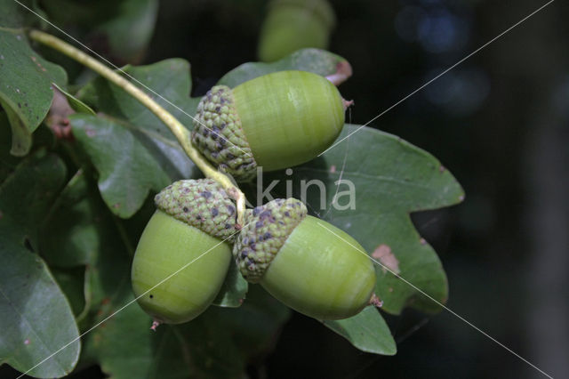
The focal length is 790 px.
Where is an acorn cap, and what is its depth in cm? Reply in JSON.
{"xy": [223, 134], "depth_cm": 13.1}
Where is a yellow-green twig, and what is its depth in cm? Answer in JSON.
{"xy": [153, 108], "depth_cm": 14.0}
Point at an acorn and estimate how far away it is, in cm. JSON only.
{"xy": [268, 123], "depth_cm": 12.8}
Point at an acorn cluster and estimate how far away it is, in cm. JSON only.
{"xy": [268, 228], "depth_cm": 12.4}
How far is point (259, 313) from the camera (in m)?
0.172
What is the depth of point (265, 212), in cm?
12.8
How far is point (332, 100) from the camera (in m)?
0.130
